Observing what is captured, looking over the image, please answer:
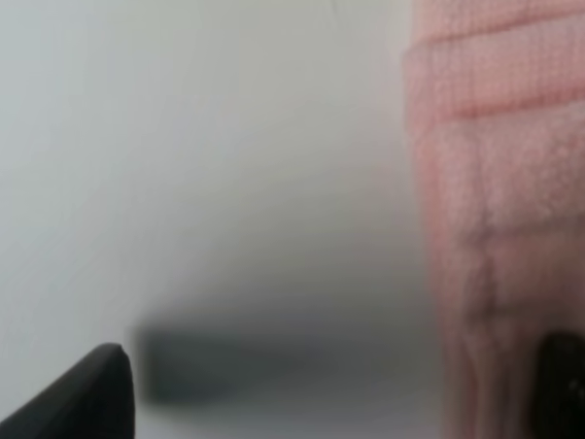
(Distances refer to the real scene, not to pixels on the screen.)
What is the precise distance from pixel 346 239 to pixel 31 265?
0.058 m

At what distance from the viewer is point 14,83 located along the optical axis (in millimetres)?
105

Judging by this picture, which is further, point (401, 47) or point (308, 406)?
point (308, 406)

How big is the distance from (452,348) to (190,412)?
54mm

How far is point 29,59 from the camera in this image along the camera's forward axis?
0.104 m

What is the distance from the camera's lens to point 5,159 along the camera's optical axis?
0.361 ft

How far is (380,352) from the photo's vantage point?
0.397 feet

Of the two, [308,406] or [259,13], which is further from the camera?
[308,406]

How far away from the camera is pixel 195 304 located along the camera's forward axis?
11.9 centimetres

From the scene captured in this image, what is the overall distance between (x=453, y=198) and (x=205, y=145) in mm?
44

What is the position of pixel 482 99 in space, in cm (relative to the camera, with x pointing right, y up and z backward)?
(3.2, 2.0, -10.3)

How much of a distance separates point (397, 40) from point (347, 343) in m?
0.057

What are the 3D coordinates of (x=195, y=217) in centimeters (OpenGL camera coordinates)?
(-1.7, 0.0, -11.2)

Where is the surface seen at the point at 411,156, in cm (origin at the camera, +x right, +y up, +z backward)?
(2.0, 1.1, -10.7)

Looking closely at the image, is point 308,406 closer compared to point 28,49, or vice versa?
point 28,49

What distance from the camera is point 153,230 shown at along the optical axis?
0.113m

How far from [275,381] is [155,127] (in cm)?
5.5

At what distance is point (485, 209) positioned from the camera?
10.7cm

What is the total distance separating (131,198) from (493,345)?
71 millimetres

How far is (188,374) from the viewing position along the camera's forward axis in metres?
0.126

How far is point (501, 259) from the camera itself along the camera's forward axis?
11.0 centimetres
